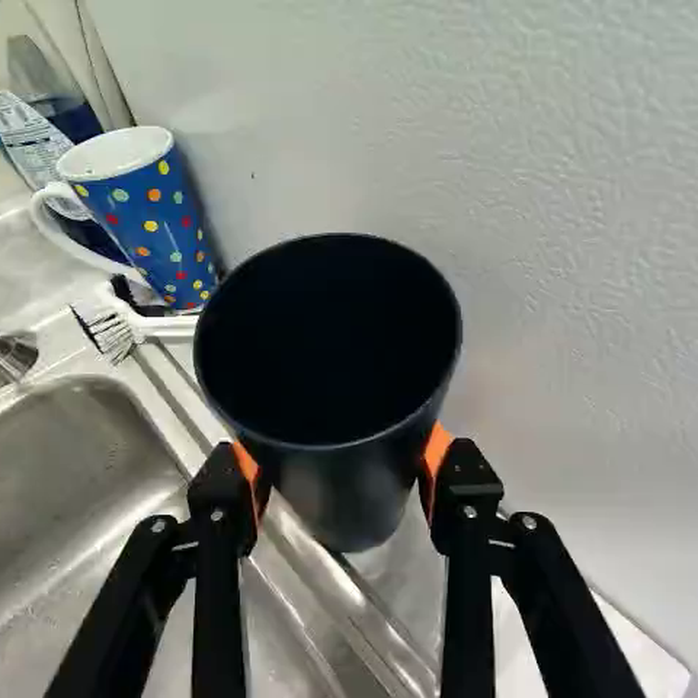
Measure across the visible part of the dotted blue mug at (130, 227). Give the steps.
Real size ≈ 12.6 cm
Edges: (67, 252), (197, 202)
Apparent size = √((197 - 67)² + (252 - 202)²) = 139 px
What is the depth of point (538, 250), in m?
0.116
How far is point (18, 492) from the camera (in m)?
0.338
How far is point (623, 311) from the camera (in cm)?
10.7
